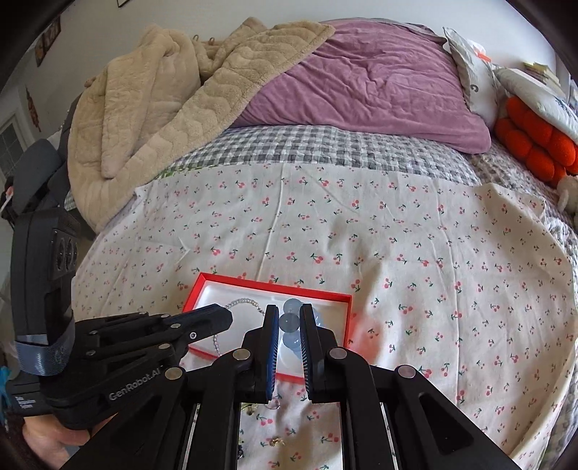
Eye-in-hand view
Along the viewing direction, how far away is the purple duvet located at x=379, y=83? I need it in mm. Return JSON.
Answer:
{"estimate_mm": 433}
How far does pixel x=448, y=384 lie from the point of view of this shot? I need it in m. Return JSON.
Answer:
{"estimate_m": 0.178}
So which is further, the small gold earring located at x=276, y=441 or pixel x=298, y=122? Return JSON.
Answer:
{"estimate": "pixel x=298, y=122"}
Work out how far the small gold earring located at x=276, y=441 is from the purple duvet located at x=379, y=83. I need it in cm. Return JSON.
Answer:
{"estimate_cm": 75.4}
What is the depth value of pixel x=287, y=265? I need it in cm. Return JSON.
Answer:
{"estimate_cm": 30.8}
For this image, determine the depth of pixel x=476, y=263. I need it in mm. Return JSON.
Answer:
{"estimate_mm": 255}
